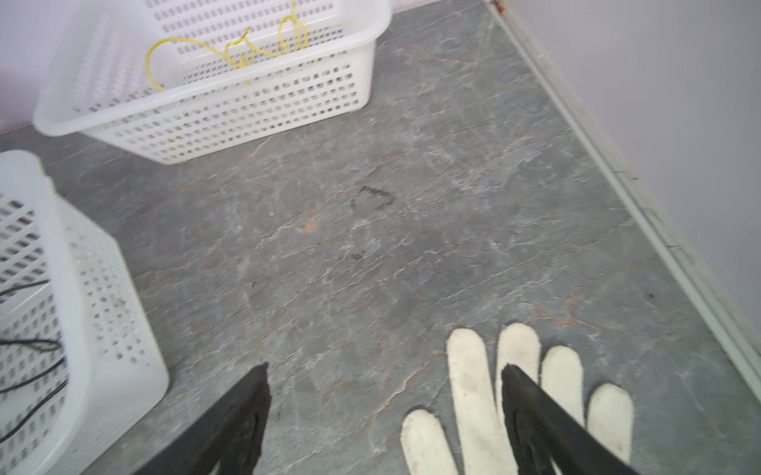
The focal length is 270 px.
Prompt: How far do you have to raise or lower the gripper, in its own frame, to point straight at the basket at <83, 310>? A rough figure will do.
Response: 29 millimeters down

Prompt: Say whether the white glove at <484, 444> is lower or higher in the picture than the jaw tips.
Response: Lower

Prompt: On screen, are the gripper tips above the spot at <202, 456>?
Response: Yes

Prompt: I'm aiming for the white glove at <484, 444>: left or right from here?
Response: Right

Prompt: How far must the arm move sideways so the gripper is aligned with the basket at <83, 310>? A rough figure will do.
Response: 183 millimeters to the left

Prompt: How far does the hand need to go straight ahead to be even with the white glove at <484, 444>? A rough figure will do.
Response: 45 millimeters

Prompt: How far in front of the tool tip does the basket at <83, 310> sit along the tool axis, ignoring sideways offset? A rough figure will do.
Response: 65 millimeters

